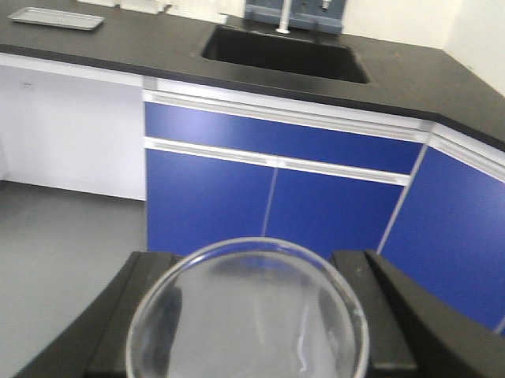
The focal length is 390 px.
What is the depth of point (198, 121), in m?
1.092
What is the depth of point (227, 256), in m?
0.106
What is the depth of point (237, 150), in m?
1.136
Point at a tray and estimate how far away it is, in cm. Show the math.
Position in the image: (39, 16)
Edge pixels: (14, 13), (99, 23)
Apparent size = √((99 − 14)² + (23 − 13)²) = 86 px
Physical size ≈ 24.8 cm
Depth = focal length × physical size / apparent size = 390 × 24.8 / 86 = 112.5 cm
